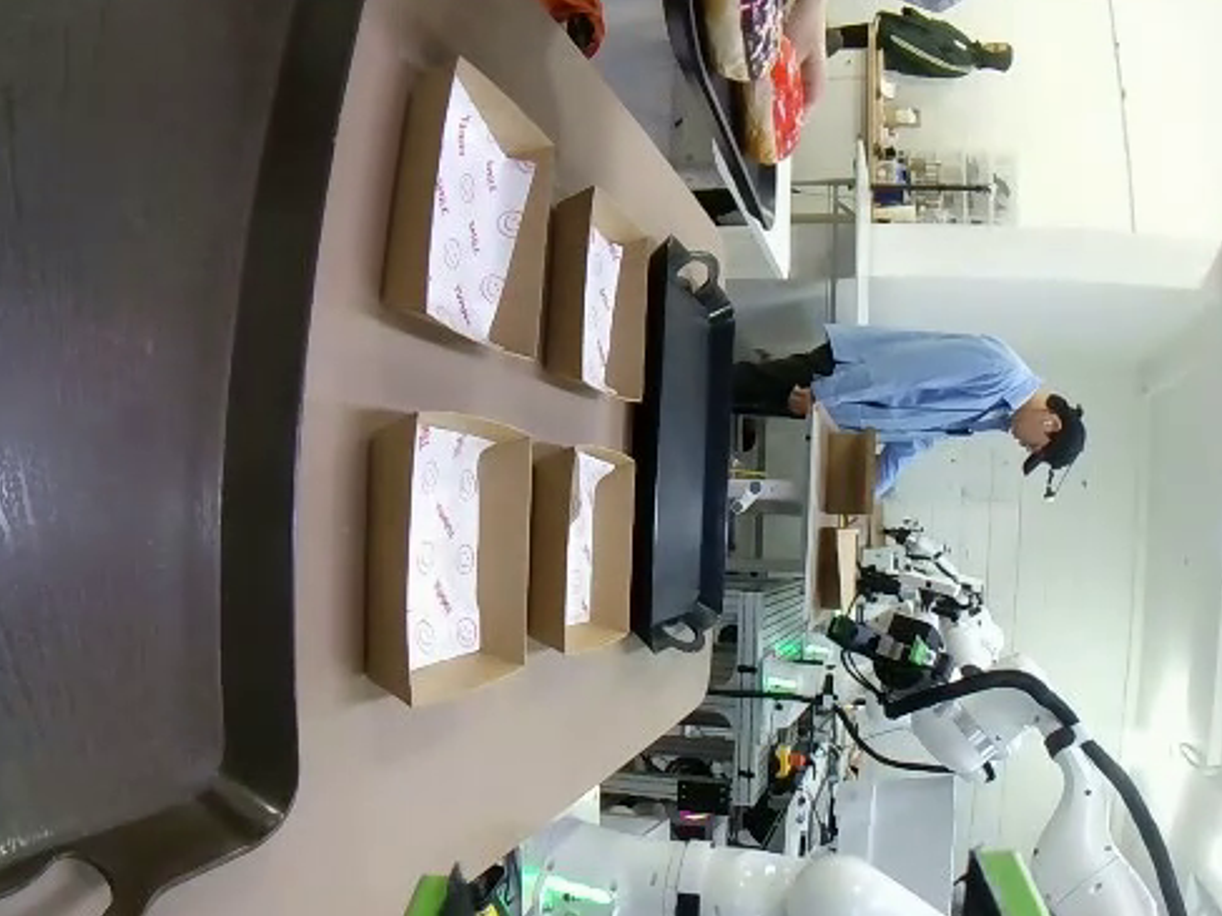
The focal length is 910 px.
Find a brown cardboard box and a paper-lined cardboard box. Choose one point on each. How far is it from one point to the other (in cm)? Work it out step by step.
Brown cardboard box: pixel (505, 463), depth ≈ 53.5 cm
Paper-lined cardboard box: pixel (490, 588), depth ≈ 54.0 cm
Gap across the image ≈ 7.7 cm
Depth gap = 54.0 - 53.5 = 0.5 cm
Distance = √(gap across the image² + depth gap²) = √(7.7² + 0.5²) = 7.7 cm
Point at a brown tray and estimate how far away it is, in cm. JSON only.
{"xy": [144, 151], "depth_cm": 24.9}
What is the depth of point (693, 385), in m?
0.935
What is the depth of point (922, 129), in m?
4.518
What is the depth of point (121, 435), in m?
0.260
